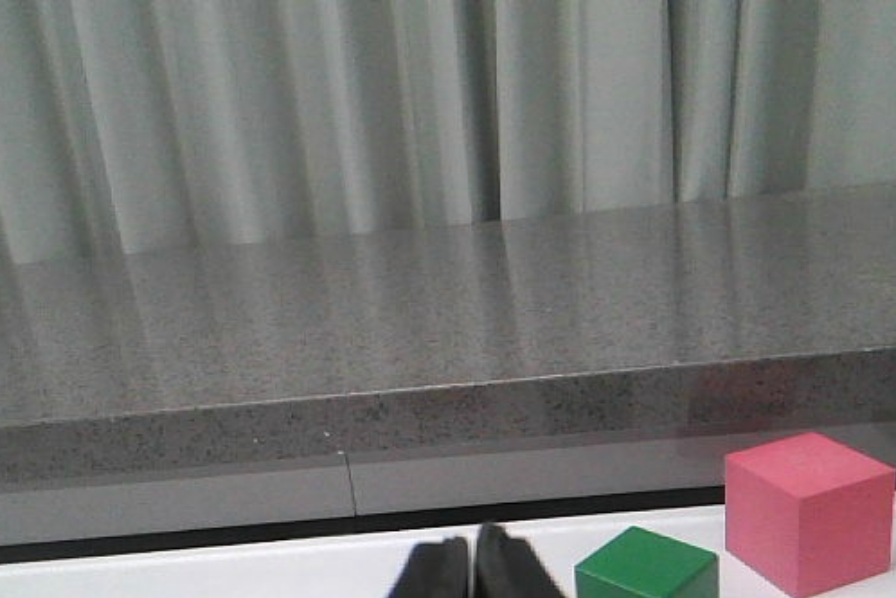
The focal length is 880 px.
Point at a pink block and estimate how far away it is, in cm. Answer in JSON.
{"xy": [810, 503], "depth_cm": 43.9}
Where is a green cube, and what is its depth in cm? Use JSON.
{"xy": [645, 586], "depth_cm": 39.6}
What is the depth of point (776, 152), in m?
1.118
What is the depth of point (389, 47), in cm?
108.6
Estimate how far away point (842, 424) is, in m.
0.535
